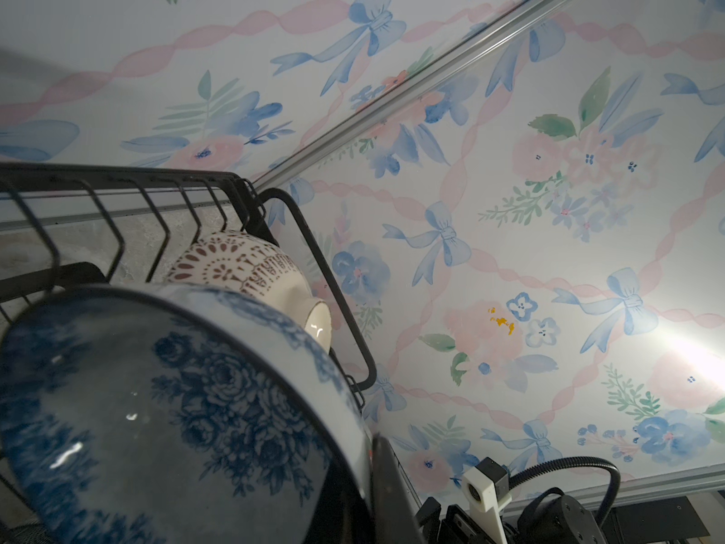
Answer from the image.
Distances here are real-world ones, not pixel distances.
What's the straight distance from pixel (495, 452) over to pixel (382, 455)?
My estimate is 91 cm.
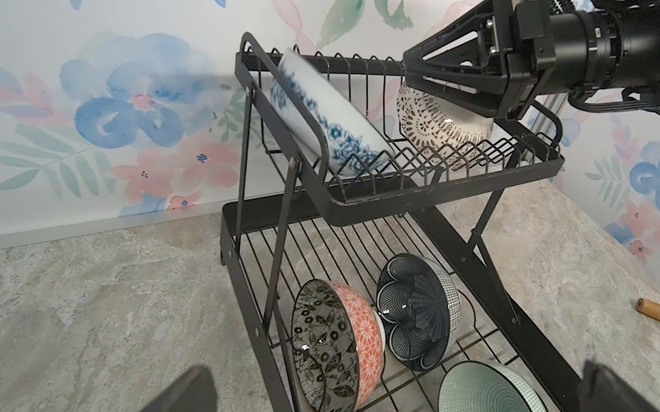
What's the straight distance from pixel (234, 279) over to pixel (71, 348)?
My estimate is 14 cm.
